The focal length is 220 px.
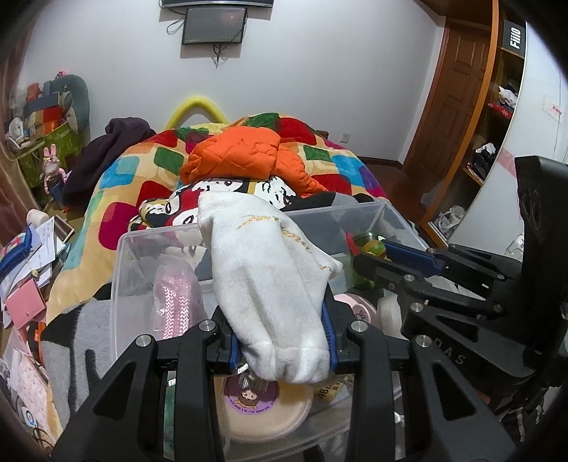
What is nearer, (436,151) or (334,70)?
(334,70)

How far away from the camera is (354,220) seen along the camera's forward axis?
216 mm

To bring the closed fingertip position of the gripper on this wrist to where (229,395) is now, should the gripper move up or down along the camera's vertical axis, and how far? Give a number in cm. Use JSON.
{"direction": "down", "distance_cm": 5.0}

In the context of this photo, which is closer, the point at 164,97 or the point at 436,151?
the point at 164,97

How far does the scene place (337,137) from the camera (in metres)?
1.861

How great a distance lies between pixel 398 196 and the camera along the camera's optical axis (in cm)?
180.5

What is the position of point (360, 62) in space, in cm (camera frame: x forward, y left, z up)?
(133.9, -63.2, 138.9)

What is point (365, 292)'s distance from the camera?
0.594 feet

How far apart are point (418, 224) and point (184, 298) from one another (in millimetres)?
1703

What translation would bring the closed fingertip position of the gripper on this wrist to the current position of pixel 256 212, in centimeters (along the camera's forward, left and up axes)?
(-3.6, 1.2, 4.2)

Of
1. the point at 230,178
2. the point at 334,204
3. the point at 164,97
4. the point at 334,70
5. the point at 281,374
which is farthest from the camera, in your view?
the point at 334,70

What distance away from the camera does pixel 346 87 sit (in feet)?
4.920

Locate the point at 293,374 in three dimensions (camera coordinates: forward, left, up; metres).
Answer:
(0.068, -0.003, -0.053)

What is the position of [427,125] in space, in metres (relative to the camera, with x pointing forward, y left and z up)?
(1.710, -1.484, 1.075)

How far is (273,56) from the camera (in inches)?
47.00

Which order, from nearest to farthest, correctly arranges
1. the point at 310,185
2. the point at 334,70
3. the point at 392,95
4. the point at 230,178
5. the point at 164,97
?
the point at 230,178
the point at 310,185
the point at 164,97
the point at 334,70
the point at 392,95

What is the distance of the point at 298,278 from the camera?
0.261ft

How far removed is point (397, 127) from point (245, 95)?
160.0 cm

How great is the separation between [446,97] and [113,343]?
8.149 feet

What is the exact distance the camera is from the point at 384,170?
7.072ft

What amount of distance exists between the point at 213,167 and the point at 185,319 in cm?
28.9

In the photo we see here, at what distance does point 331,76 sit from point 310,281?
6.052 ft

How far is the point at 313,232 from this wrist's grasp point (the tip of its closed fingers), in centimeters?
8.6

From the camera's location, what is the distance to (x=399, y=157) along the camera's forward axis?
223.8 cm

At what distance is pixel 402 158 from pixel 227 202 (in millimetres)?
2663

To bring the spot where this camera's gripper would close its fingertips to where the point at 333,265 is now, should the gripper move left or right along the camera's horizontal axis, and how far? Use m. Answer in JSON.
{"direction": "right", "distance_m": 0.028}

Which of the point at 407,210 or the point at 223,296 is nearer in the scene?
the point at 223,296
